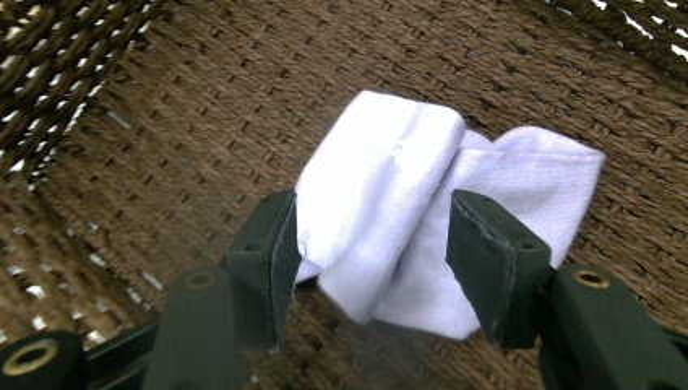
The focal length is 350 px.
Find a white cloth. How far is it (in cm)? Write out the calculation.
Location: (374, 192)
Opposite edges: (416, 327), (461, 120)
Span in pixels = √((461 − 416)² + (327 − 120)²) = 212 px
Real span ≈ 8.7 cm
Depth = focal length × real span ÷ span in pixels = 350 × 8.7 ÷ 212 = 14.4 cm
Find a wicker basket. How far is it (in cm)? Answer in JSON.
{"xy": [208, 85], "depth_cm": 20.1}
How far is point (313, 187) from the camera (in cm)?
16.1
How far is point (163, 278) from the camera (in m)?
0.183
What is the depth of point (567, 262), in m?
0.159
